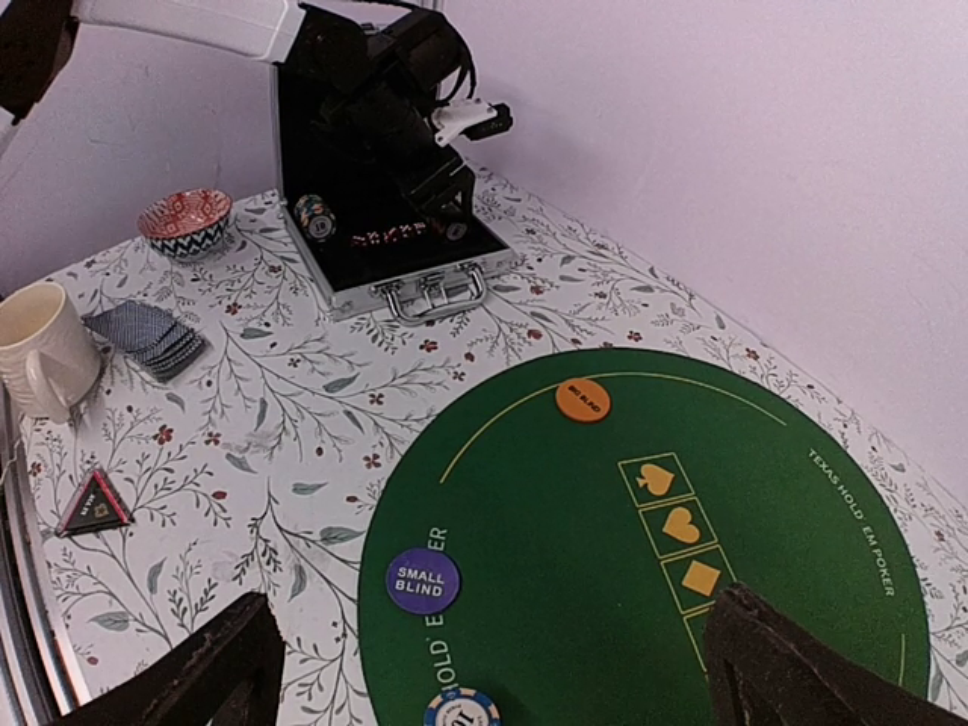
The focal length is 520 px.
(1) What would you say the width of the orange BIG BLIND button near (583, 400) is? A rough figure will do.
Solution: Around 5cm.
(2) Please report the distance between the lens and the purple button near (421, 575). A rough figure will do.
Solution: Around 31cm.
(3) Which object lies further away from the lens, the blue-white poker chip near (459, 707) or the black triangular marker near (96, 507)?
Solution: The black triangular marker.
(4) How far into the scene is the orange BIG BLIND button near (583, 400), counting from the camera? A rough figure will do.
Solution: Around 44cm.
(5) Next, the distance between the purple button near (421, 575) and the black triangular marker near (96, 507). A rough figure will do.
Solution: Around 25cm.
